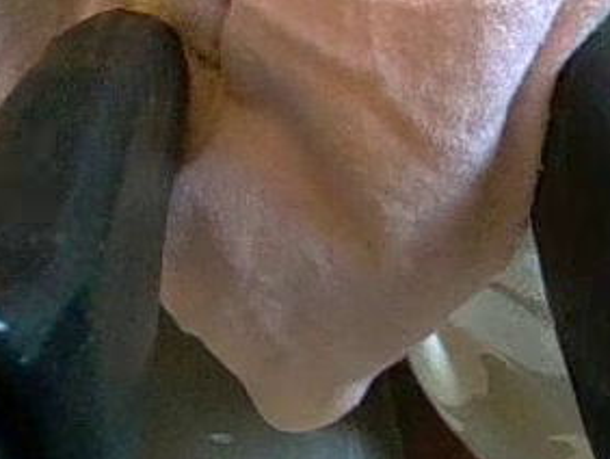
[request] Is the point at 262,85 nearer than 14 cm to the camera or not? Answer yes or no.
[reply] Yes.
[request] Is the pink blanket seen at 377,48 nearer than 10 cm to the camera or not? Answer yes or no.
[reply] Yes.
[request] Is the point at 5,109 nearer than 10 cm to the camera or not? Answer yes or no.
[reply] Yes.
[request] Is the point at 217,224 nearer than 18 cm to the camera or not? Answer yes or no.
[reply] Yes.
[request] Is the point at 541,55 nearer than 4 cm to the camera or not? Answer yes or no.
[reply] No.
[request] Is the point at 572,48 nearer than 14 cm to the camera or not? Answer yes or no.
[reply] Yes.
